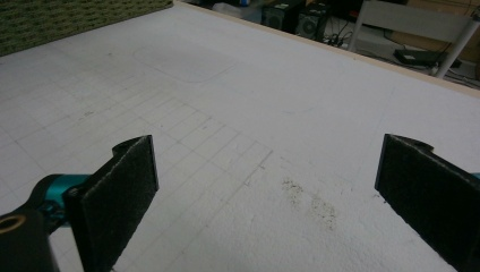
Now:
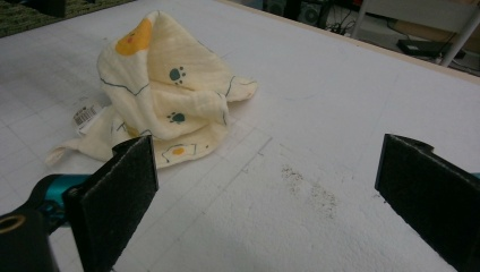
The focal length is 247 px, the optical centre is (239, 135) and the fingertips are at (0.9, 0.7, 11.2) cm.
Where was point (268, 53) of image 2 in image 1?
[268, 67]
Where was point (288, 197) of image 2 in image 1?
[288, 210]
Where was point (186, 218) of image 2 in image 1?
[190, 231]
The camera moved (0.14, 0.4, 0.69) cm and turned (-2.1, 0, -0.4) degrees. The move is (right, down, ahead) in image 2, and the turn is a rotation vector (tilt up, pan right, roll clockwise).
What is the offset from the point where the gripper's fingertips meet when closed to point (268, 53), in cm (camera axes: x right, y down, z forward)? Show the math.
Match in image 1: (268, 67)
Lens distortion: small
Without the rotation = (268, 67) rotated by (2.1, 0, 0.4) degrees = (269, 57)
Disparity in y = 57 - 53 = 4 px, too small to triangulate
Depth by eye ~ 34.7 cm
Right of the camera = (x - centre x) * depth / focal length = (268 - 239) * 34.7 / 247 = 4.1 cm
Down from the camera = (y - centre y) * depth / focal length = (53 - 135) * 34.7 / 247 = -11.5 cm
From the fingertips = (right, down, depth) - fingertips = (4.1, -11.5, 34.7) - (0.9, 0.7, 11.2) = (3.2, -12.2, 23.5) cm
Between the fingers? no
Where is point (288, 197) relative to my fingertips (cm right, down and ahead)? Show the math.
Match in image 1: (288, 210)
Lens distortion: small
Without the rotation = (288, 210) rotated by (2.1, 0, 0.4) degrees = (287, 201)
Disparity in y = 201 - 197 = 4 px, too small to triangulate
Depth by eye ~ 18.5 cm
Right of the camera = (x - centre x) * depth / focal length = (288 - 239) * 18.5 / 247 = 3.7 cm
Down from the camera = (y - centre y) * depth / focal length = (197 - 135) * 18.5 / 247 = 4.6 cm
From the fingertips = (right, down, depth) - fingertips = (3.7, 4.6, 18.5) - (0.9, 0.7, 11.2) = (2.8, 3.9, 7.3) cm
Between the fingers? no
